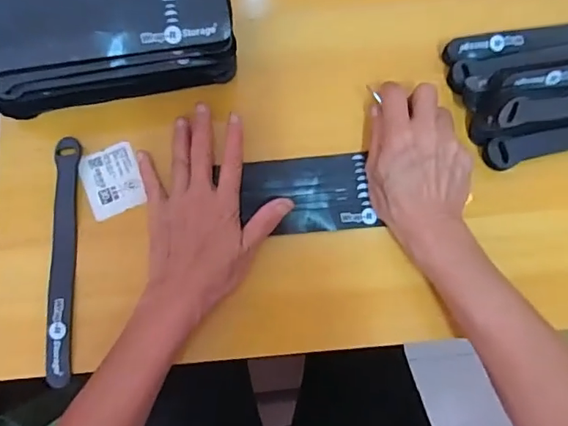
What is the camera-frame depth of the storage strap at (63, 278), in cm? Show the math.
Opposite edges: (68, 137), (57, 389)
Real size across the view ≈ 20.6 cm
Apparent size = √((68 - 57)² + (389 - 137)²) = 252 px
Focal length ≈ 510 px
Depth = focal length · real size / apparent size = 510 · 20.6 / 252 = 41.7 cm
